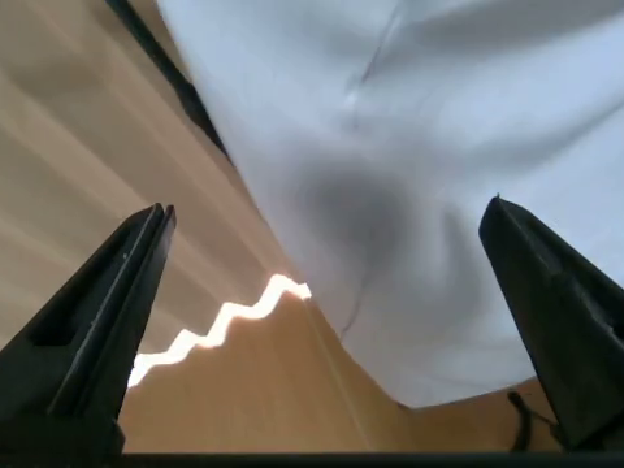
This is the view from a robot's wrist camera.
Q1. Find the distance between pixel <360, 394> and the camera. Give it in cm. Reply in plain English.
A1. Around 103.1 centimetres.

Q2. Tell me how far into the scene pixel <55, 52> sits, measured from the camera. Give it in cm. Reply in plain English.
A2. That's 58.9 centimetres.

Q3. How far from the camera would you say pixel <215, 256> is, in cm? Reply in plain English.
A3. Its depth is about 100.9 centimetres.

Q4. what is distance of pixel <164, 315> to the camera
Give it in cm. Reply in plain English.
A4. It's about 110.6 centimetres away.

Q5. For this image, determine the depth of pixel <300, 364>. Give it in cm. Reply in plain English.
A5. About 112.7 centimetres from the camera.

